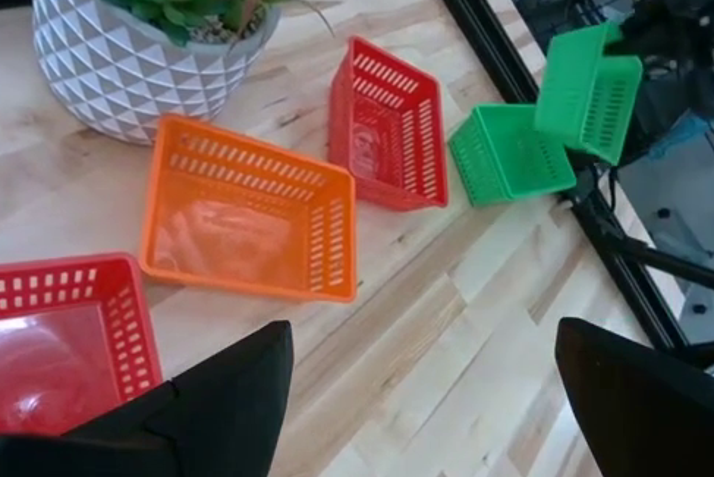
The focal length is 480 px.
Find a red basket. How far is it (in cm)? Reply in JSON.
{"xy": [387, 143], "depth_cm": 52.6}
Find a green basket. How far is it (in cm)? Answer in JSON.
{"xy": [593, 79], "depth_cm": 49.1}
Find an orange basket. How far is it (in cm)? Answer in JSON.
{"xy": [248, 232], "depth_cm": 39.1}
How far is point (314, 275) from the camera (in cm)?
40.2
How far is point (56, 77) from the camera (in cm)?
30.7
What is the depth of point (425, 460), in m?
0.431
